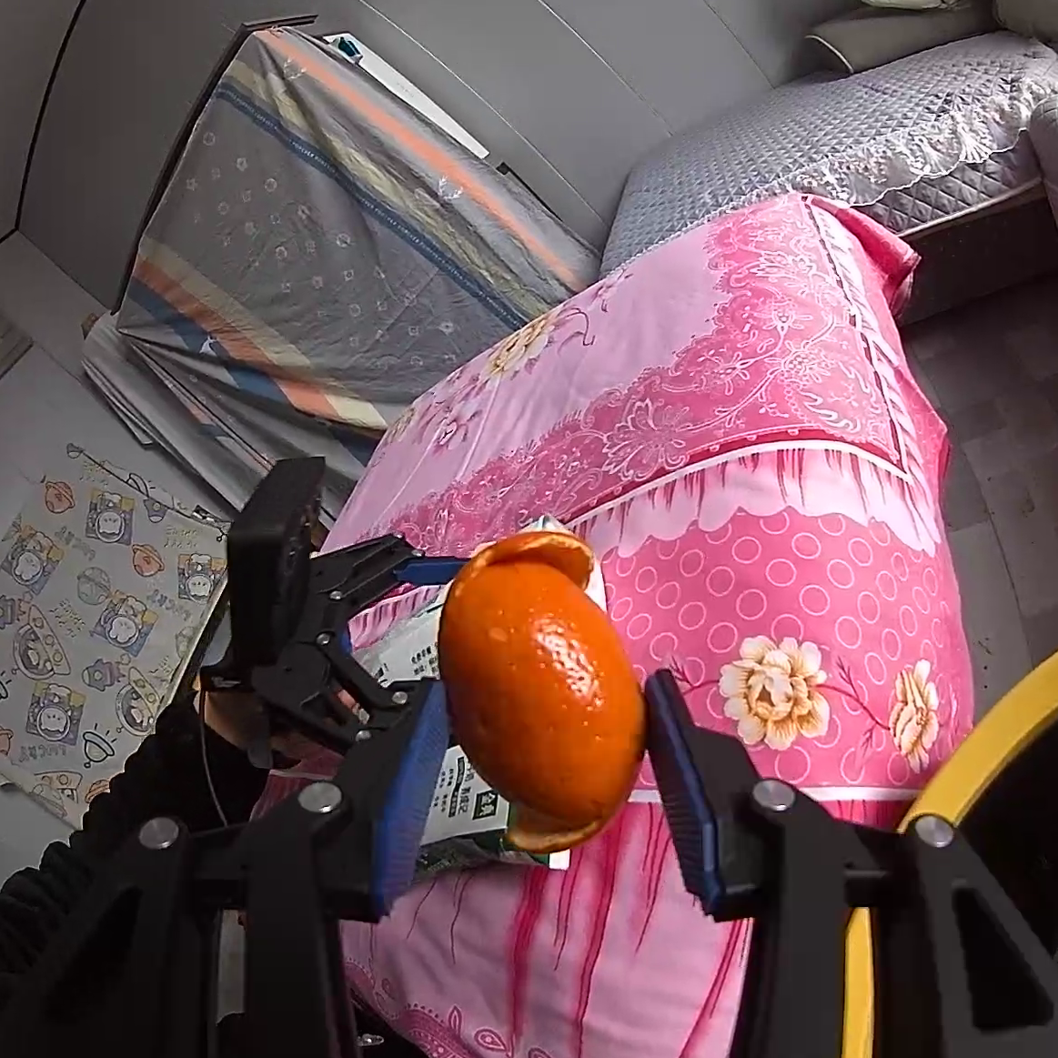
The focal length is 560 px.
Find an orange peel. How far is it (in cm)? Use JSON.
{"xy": [544, 699], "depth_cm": 10.6}
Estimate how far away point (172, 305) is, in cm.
166.6
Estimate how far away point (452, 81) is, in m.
1.371
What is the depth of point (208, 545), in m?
2.493
